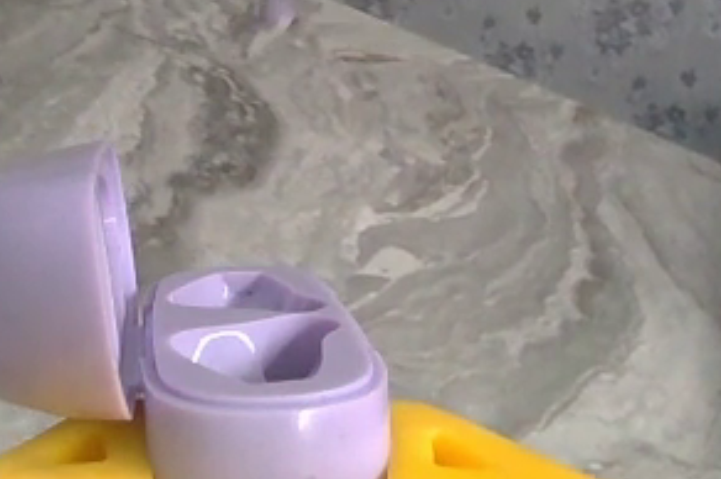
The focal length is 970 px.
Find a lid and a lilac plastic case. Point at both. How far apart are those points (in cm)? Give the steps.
Lid: pixel (28, 270), depth: about 7.5 cm
Lilac plastic case: pixel (258, 386), depth: about 7.5 cm
Difference in the image plane: about 2.0 cm
Depth difference = 7.5 - 7.5 = 0.0 cm
Straight-line distance = sqrt(difference in the image plane^2 + depth difference^2) = sqrt(2.0^2 + 0.0^2) = 2.0 cm
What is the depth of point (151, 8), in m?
0.62
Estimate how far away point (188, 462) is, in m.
0.07
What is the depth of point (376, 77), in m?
0.62
